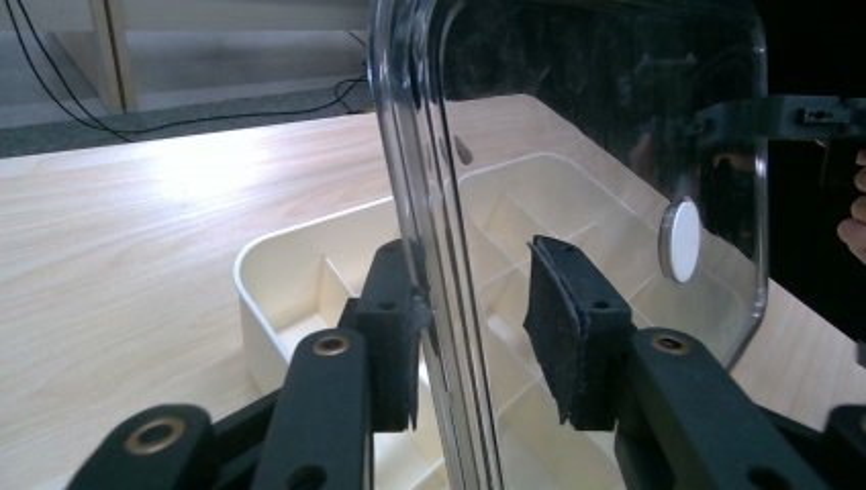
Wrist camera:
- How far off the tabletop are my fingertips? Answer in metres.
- 0.169 m
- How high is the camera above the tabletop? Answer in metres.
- 0.247 m
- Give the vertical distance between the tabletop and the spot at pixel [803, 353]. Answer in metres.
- 0.000 m
